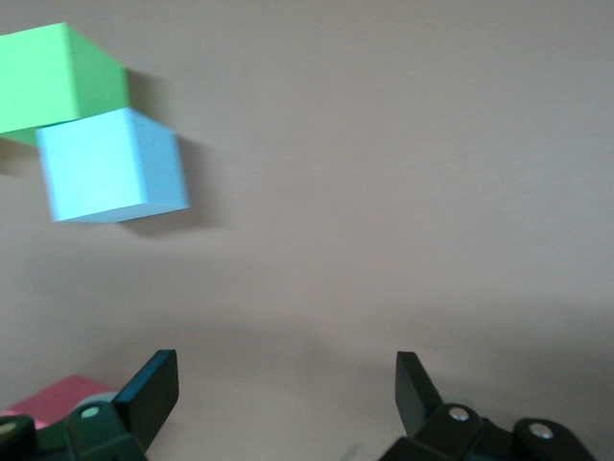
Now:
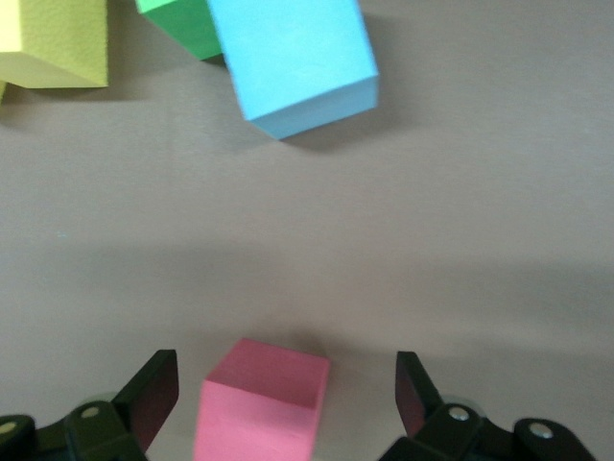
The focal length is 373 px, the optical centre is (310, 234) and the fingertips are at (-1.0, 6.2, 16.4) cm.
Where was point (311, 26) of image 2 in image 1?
[105, 164]
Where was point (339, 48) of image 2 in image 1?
[121, 182]
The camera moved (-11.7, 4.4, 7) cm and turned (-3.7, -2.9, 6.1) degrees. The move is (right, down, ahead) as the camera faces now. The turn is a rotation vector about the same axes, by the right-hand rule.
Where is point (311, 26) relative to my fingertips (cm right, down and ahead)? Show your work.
In image 1: (105, 164)
Lens distortion: small
Corrected for the turn = (105, 164) rotated by (3.7, 2.9, -6.1) degrees = (119, 162)
Parallax in x = 119 - 311 = -192 px
Pixels from centre = 119 - 310 = -191 px
Depth = (focal length * move right - pixels from centre * move ahead) / parallax = (373 * (-11.7) - (-191) * 7) / (-192) = (-4364.1 - (-1337)) / (-192) = -3027.1 / (-192) = 15.8 cm
Right of the camera = (x - centre x) * depth / focal length = (311 - 310) * 15.8 / 373 = 0.0 cm
Down from the camera = (y - centre y) * depth / focal length = (26 - 234) * 15.8 / 373 = -8.8 cm
From the fingertips = (right, down, depth) - fingertips = (0.0, -8.8, 15.8) - (-1.0, 6.2, 16.4) = (1.0, -15.0, -0.6) cm
If I closed now, would that point be between the fingertips? no
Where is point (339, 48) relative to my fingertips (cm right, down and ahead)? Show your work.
In image 1: (121, 182)
Lens distortion: small
Corrected for the turn = (121, 182) rotated by (3.7, 2.9, -6.1) degrees = (137, 178)
Parallax in x = 137 - 339 = -202 px
Pixels from centre = 137 - 310 = -173 px
Depth = (focal length * move right - pixels from centre * move ahead) / parallax = (373 * (-11.7) - (-173) * 7) / (-202) = (-4364.1 - (-1211)) / (-202) = -3153.1 / (-202) = 15.6 cm
Right of the camera = (x - centre x) * depth / focal length = (339 - 310) * 15.6 / 373 = 1.2 cm
Down from the camera = (y - centre y) * depth / focal length = (48 - 234) * 15.6 / 373 = -7.8 cm
From the fingertips = (right, down, depth) - fingertips = (1.2, -7.8, 15.6) - (-1.0, 6.2, 16.4) = (2.2, -14.0, -0.8) cm
If I closed now, would that point be between the fingertips? no
